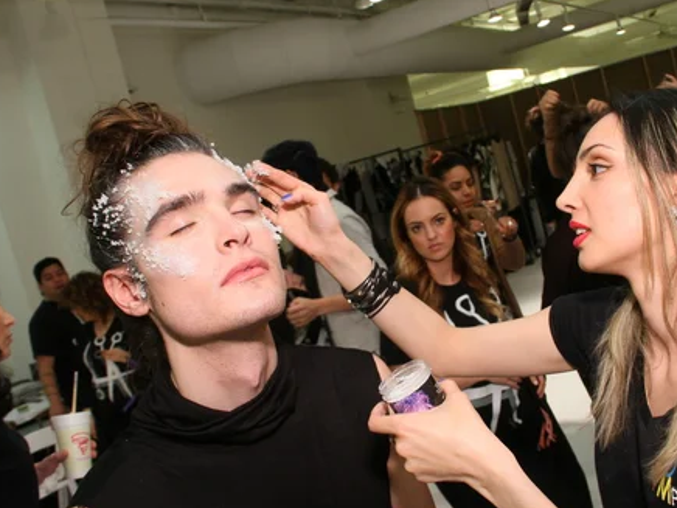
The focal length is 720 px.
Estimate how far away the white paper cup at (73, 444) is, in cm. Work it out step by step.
Endpoints: (69, 413), (82, 478)
True span ≈ 22.6 cm
Apparent span = √((82 - 69)² + (478 - 413)²) = 66 px
Depth = focal length · true span / apparent span = 720 · 22.6 / 66 = 246.5 cm
